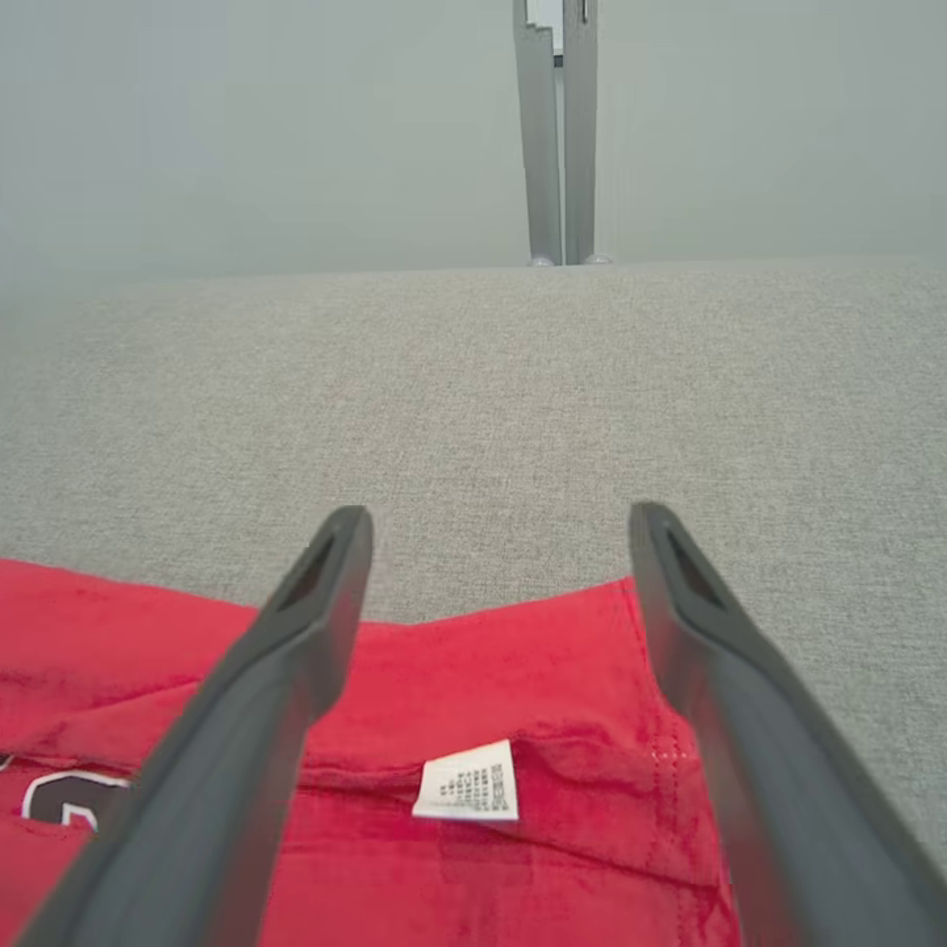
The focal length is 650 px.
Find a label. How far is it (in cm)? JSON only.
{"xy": [463, 781], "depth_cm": 17.4}
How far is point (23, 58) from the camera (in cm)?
68.7
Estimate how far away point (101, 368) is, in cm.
41.2
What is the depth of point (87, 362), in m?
0.420
